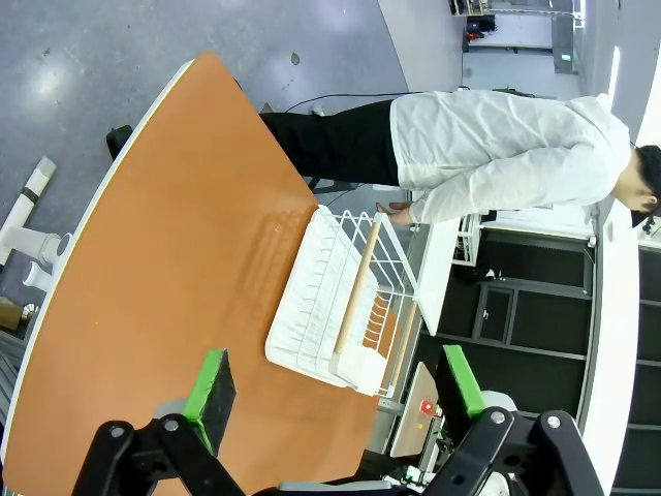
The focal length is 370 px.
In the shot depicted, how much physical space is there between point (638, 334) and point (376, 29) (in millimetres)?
4773

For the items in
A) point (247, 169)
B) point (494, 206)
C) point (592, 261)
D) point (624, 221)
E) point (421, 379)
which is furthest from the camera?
point (592, 261)

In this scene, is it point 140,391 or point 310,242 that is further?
point 310,242

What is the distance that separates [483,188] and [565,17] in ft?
21.77

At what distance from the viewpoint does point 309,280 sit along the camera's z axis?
719 millimetres

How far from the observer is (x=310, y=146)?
39.92 inches

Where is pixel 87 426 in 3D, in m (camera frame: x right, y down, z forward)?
(-0.273, 0.194, 0.326)

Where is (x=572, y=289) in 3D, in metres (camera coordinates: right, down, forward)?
(3.481, 0.519, 4.576)

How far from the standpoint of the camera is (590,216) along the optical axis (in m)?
4.82

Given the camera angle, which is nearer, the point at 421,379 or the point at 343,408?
the point at 343,408

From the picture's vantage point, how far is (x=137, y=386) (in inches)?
15.49

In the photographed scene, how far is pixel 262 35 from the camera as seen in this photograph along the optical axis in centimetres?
164.3

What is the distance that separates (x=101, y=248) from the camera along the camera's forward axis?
34.3cm

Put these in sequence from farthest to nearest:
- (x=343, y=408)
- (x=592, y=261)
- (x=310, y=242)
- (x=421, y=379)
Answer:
1. (x=592, y=261)
2. (x=421, y=379)
3. (x=343, y=408)
4. (x=310, y=242)

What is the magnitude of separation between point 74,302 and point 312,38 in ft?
7.21

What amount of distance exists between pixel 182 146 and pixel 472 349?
5257 millimetres

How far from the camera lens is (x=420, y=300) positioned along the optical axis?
141.7 centimetres

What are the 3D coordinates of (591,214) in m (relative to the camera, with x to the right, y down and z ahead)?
(4.068, -0.611, 4.819)

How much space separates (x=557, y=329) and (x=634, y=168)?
179.81 inches

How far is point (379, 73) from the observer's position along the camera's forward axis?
2995 millimetres

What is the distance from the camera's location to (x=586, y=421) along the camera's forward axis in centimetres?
344.5

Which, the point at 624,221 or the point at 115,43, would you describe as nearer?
the point at 115,43

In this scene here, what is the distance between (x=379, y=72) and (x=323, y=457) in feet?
9.89
